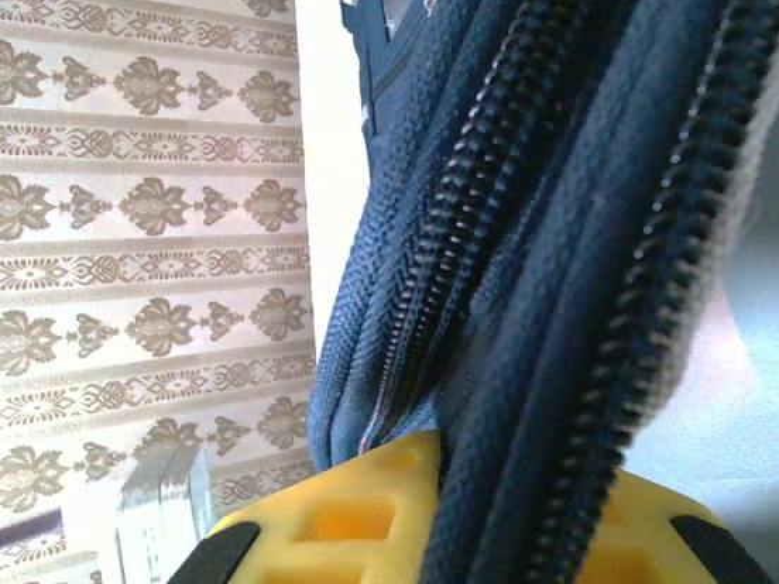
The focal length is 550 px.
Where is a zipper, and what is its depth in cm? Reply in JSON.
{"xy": [515, 117], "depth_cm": 7.4}
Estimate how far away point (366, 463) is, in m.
0.08
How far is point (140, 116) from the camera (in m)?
0.63
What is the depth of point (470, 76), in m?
0.08
